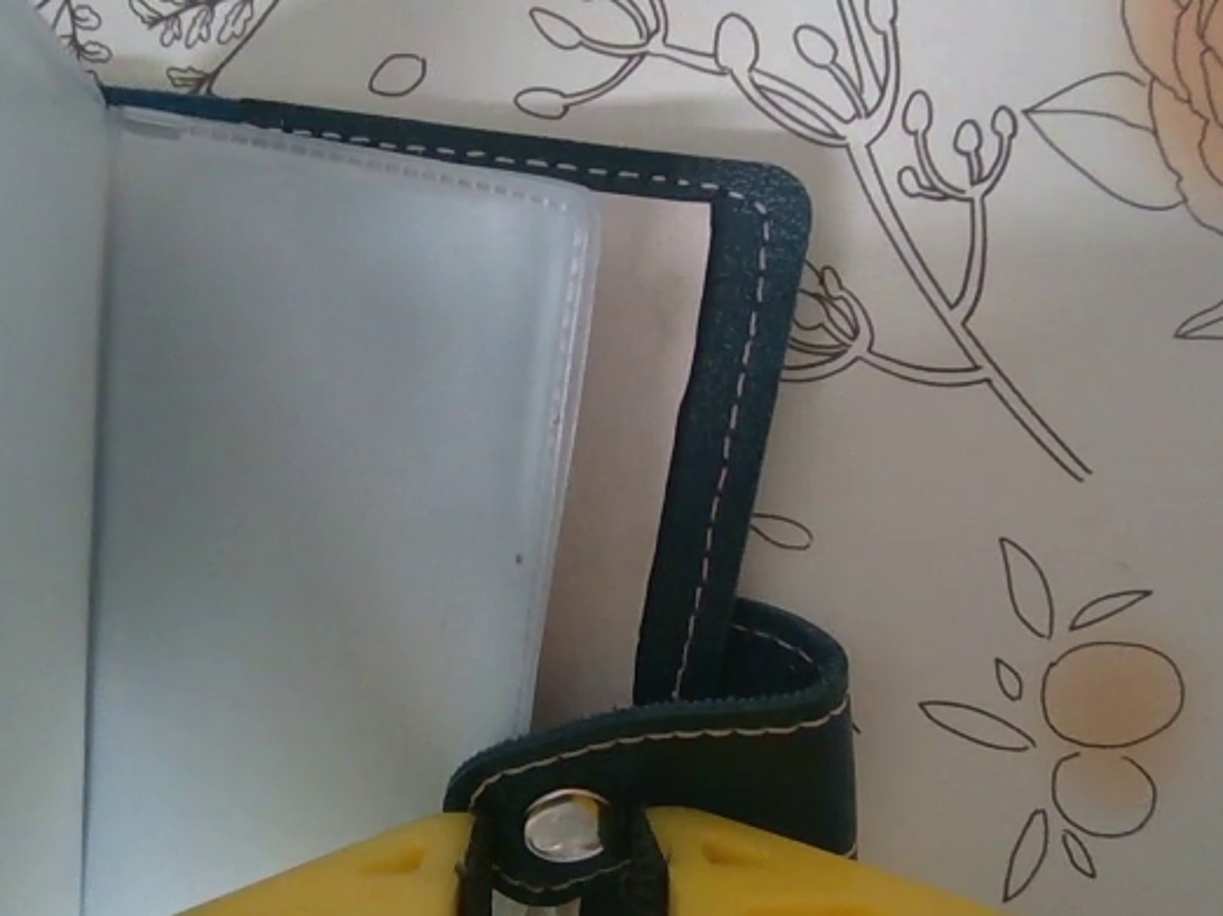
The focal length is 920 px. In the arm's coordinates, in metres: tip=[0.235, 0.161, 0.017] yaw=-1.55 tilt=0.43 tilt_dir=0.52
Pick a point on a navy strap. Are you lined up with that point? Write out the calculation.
Navy strap: pixel (743, 727)
Going straight down, the gripper lands at: (562, 851)
Offset right in the image ≈ 0.018 m
Offset up in the image ≈ 0.016 m
Image right, in the arm's axes = (cos(yaw), sin(yaw)) = (cos(-1.55), sin(-1.55)) = (0.021, -1.000)
Image up, in the arm's axes = (-sin(yaw), cos(yaw)) = (1.000, 0.021)
Move = offset right × image right + offset up × image up = 0.018 × (0.021, -1.000) + 0.016 × (1.000, 0.021) = (0.016, -0.018) m
Target = tip + move = (0.235, 0.161) + (0.016, -0.018) = (0.251, 0.143) m
Length of the move = √(0.016² + (-0.018)²) = 0.024 m
Lined up (within 0.02 m)? 0.024 ≥ 0.02, so no
